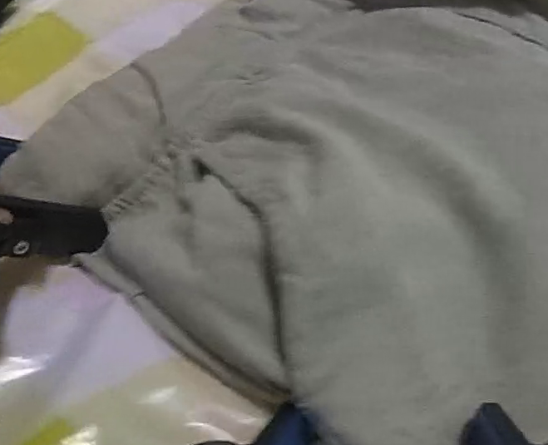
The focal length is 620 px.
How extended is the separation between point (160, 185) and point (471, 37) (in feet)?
0.428

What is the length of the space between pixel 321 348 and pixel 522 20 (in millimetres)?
165

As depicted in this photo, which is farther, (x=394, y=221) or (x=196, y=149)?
(x=196, y=149)

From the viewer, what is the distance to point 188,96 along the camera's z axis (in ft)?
0.744

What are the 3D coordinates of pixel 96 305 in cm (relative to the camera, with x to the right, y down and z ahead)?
(-5.4, 2.4, 18.0)

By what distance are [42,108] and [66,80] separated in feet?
0.067

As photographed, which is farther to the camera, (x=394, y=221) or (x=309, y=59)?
(x=309, y=59)

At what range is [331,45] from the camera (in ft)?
0.790

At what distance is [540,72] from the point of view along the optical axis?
20.7 cm

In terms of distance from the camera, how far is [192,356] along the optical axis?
16.4 cm

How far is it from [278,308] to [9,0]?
0.906ft

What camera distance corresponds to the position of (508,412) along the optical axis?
13.5 centimetres

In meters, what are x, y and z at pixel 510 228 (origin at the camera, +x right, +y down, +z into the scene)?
(0.068, 0.001, 0.170)

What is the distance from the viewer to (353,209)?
0.574 feet

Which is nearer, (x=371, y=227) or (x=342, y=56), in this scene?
(x=371, y=227)

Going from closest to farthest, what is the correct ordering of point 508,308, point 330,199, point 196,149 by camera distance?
point 508,308 < point 330,199 < point 196,149

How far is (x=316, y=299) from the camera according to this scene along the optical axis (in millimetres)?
157

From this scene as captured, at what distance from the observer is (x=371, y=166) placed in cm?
18.8

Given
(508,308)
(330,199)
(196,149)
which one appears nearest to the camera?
(508,308)

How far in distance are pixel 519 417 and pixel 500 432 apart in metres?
0.030

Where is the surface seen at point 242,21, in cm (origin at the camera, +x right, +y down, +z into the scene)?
(-1.6, -8.7, 25.9)

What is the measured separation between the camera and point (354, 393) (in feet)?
0.465

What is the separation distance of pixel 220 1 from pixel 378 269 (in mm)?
195
